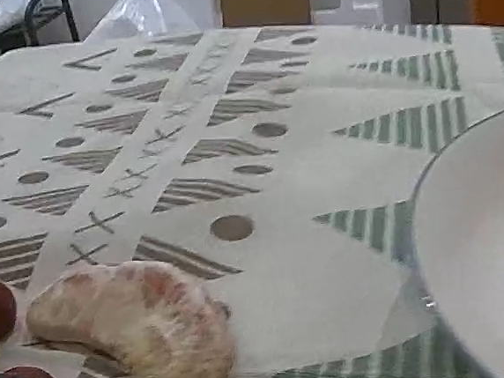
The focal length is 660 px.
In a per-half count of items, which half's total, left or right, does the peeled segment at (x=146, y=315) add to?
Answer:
Left.
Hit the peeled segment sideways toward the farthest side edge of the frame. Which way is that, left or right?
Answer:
Right.
